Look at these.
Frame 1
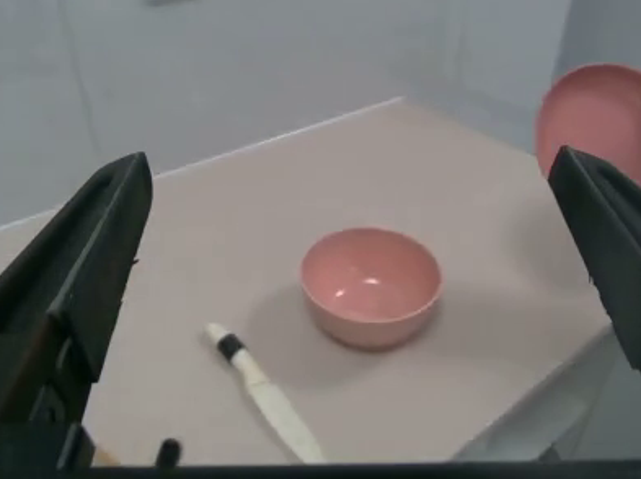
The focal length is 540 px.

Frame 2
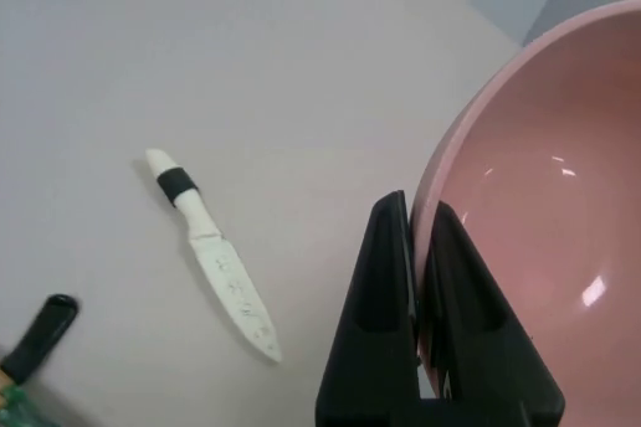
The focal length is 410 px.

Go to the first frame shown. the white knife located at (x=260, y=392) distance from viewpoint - 50.1 centimetres
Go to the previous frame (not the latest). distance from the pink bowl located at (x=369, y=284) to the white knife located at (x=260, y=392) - 18.8 centimetres
